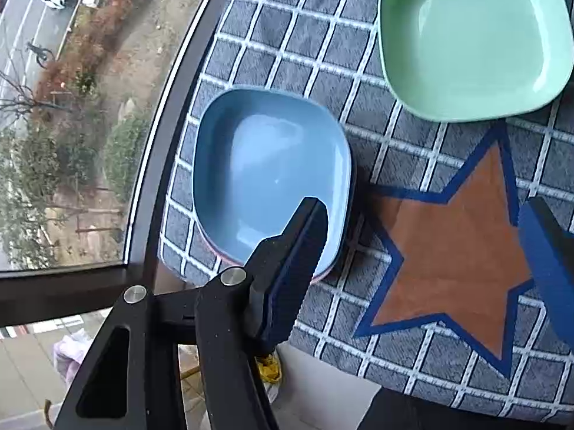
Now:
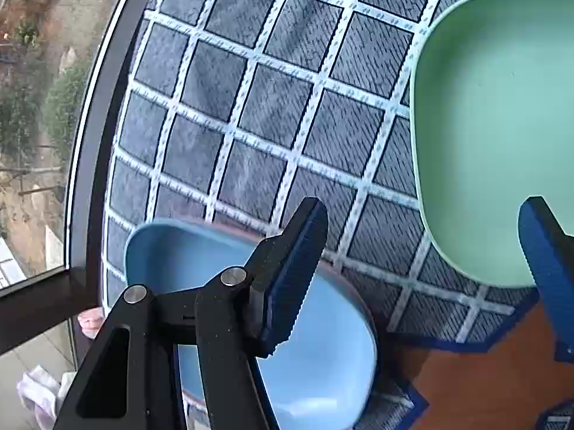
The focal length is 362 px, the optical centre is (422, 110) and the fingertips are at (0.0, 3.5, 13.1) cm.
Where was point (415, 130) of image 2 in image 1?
[383, 33]
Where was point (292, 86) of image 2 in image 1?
[317, 25]
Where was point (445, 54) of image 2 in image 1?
out of view
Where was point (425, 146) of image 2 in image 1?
[393, 46]
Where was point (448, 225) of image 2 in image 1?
[409, 94]
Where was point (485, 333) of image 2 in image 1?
[443, 184]
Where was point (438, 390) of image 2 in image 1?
[410, 244]
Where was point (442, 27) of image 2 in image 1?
out of view
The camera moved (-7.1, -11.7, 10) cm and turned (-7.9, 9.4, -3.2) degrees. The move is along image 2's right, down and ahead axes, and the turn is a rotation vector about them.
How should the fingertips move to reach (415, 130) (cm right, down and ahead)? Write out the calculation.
In image 1: (383, 33)
Lens distortion: small
Without the rotation = (383, 33) rotated by (7.9, -9.4, 3.2) degrees = (324, -29)
Shift in y = -29 − 130 = -159 px
Pixels from centre = -29 − 110 = -139 px
Depth = (focal length × move down − pixels from centre × move ahead) ÷ shift = (362 × (-11.7) − (-139) × 10) ÷ (-159) = (-4235.4 − (-1390)) ÷ (-159) = -2845.4 ÷ (-159) = 17.9 cm
Right of the camera = (x − centre x) × depth ÷ focal length = (415 − 422) × 17.9 ÷ 362 = -0.3 cm
Down from the camera = (y − centre y) × depth ÷ focal length = (130 − 110) × 17.9 ÷ 362 = 1.0 cm
Offset = (right, down, depth) − fingertips = (-0.3, 1.0, 17.9) − (0.0, 3.5, 13.1) = (-0.3, -2.5, 4.8) cm
Would closing now pinch that exact spot? no
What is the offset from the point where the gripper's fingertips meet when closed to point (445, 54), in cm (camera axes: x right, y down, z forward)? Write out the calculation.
In image 1: out of view, so can't triangulate
Depth by eye ≈ 18.8 cm
Right of the camera = (x − centre x) × depth ÷ focal length = (445 − 422) × 18.8 ÷ 362 = 1.2 cm
Down from the camera = (y − centre y) × depth ÷ focal length = (54 − 110) × 18.8 ÷ 362 = -2.9 cm
Offset = (right, down, depth) − fingertips = (1.2, -2.9, 18.8) − (0.0, 3.5, 13.1) = (1.2, -6.4, 5.7) cm
Would closing now pinch that exact spot? no
